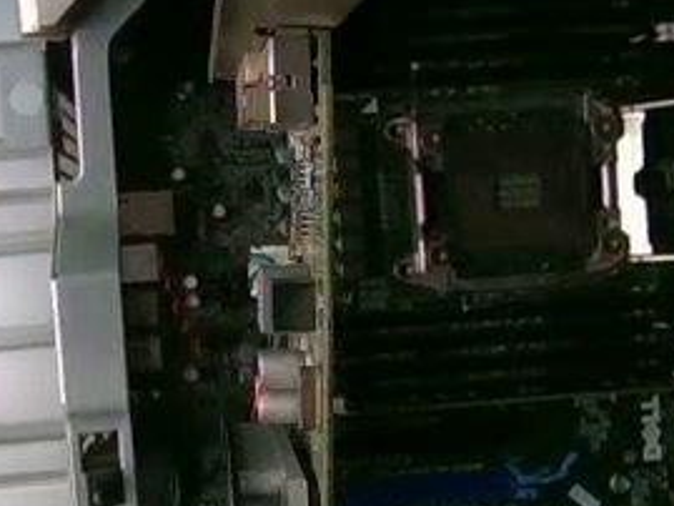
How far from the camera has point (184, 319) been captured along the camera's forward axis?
0.386 meters

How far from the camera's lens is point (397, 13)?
0.398 metres

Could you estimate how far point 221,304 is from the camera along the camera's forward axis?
1.278ft

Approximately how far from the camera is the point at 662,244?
0.416 metres

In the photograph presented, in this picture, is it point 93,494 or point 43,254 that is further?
point 43,254

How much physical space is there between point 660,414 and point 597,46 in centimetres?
15.1

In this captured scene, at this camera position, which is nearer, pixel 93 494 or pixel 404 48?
pixel 93 494

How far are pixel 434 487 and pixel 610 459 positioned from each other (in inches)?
2.89

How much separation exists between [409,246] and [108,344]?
0.184 m

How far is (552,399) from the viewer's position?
0.408 meters

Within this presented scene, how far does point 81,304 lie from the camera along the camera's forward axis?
0.239m

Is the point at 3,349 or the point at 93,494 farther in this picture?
the point at 3,349

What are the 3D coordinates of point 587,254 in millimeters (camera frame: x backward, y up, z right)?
(-409, -1, 99)

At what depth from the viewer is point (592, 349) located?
40.9cm

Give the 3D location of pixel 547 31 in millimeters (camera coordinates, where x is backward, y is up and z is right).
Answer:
(-406, 89, 83)

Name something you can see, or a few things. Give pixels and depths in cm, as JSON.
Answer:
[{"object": "gpu", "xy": [279, 504], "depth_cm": 14.6}]

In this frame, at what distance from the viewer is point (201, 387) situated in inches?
15.38

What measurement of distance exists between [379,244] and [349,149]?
0.131ft
